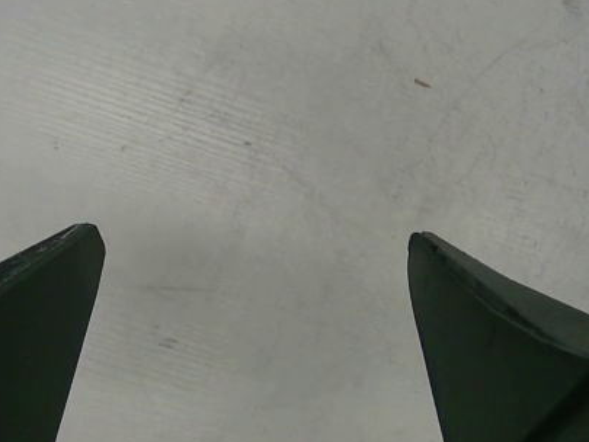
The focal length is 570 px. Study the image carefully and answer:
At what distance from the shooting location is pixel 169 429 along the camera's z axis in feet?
1.16

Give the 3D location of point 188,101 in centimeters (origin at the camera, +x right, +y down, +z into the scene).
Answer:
(-6.4, -7.3, 34.0)

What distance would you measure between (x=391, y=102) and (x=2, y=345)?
0.31 meters

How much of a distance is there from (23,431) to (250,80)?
27.2cm

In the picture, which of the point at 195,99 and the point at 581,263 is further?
the point at 581,263

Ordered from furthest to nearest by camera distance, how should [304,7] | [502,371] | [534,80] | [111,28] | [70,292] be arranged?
[534,80], [304,7], [111,28], [70,292], [502,371]

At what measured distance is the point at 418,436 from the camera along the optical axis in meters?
0.40

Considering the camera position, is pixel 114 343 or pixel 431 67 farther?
pixel 431 67

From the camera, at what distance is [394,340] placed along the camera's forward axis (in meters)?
0.39

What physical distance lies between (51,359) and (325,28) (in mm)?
290

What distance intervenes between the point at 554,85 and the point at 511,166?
0.07m

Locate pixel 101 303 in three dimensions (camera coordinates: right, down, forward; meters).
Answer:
(-0.114, 0.048, 0.338)

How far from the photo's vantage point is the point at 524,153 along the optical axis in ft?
1.31

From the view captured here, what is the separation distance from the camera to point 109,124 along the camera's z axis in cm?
33.0

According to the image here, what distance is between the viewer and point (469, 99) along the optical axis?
0.39 metres

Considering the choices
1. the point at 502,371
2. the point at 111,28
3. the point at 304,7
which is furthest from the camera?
the point at 304,7

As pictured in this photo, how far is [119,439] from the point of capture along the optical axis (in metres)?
0.35

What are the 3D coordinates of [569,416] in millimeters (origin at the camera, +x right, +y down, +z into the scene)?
(33, 24, 72)

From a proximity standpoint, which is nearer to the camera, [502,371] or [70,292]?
[502,371]

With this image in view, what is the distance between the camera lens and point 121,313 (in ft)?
1.12

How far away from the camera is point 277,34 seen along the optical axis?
350 millimetres

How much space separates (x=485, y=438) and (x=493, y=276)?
0.03 metres

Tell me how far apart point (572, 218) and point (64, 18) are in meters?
0.36
